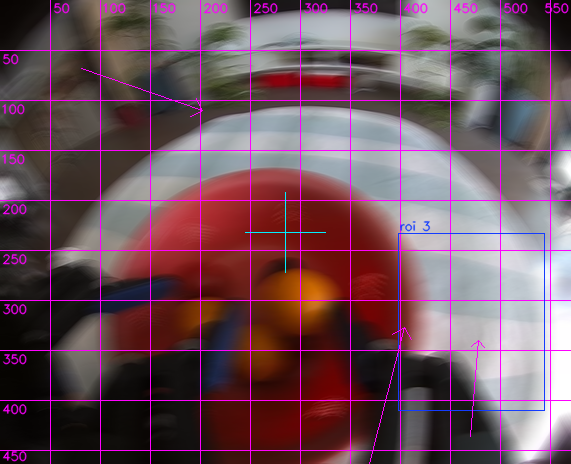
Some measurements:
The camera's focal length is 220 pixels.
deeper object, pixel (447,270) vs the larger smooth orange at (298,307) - pixel (447,270)
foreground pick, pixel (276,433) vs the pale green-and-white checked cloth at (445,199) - pixel (276,433)
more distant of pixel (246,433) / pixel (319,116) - pixel (319,116)
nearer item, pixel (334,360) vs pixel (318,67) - pixel (334,360)
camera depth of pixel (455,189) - 19.5 centimeters
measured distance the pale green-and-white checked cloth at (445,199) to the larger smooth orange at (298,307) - 20.5 centimeters
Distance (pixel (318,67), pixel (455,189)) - 178.1 centimeters
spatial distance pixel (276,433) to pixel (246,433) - 1.7 centimeters
